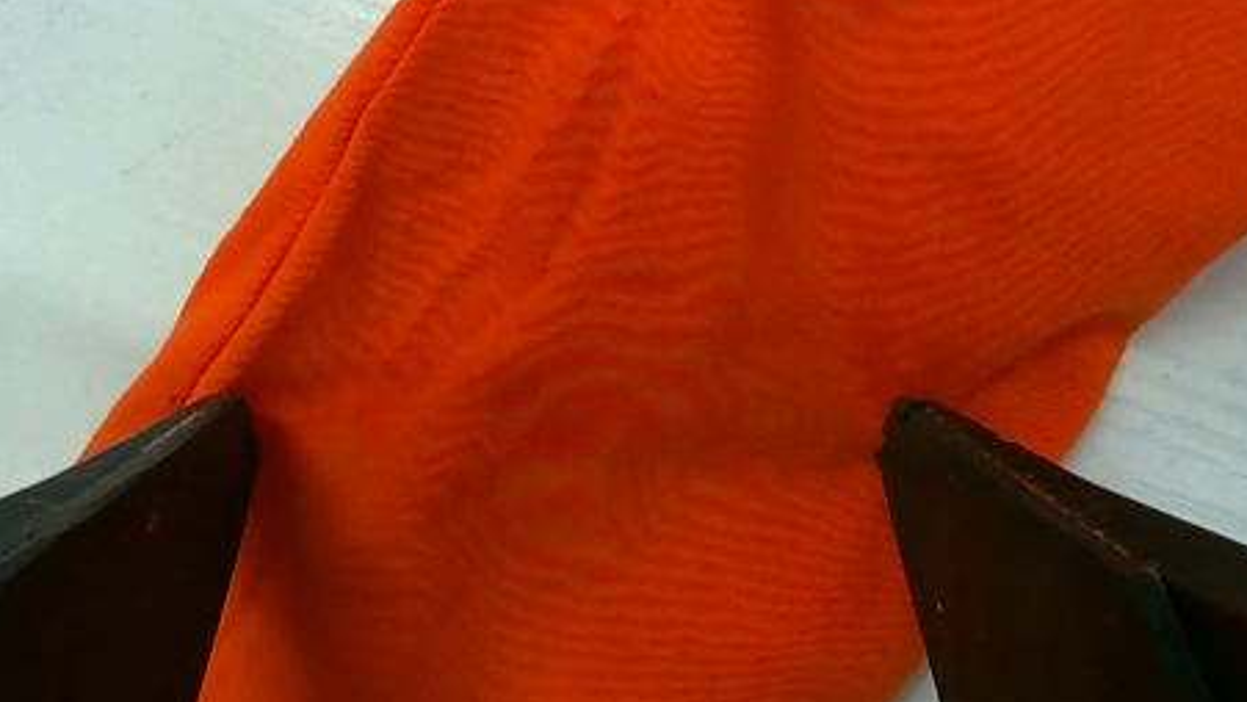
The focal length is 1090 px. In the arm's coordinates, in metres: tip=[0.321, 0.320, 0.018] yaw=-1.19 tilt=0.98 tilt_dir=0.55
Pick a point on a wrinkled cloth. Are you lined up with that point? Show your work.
Wrinkled cloth: pixel (794, 167)
Spot straight below the gripper: (563, 424)
Error right in the picture ~ 0.032 m
Error up in the picture ~ 0.034 m
Picture right, in the arm's axes = (cos(yaw), sin(yaw)) = (cos(-1.19), sin(-1.19)) = (0.372, -0.928)
Picture up, in the arm's axes = (-sin(yaw), cos(yaw)) = (0.928, 0.372)
Move = error right * picture right + error up * picture up = 0.032 * (0.372, -0.928) + 0.034 * (0.928, 0.372) = (0.043, -0.017) m
New position = tip + move = (0.321, 0.320) + (0.043, -0.017) = (0.364, 0.303) m
Distance to move = sqrt(0.043**2 + (-0.017)**2) = 0.046 m
Lined up (within 0.02 m)? 0.046 >= 0.02, so no
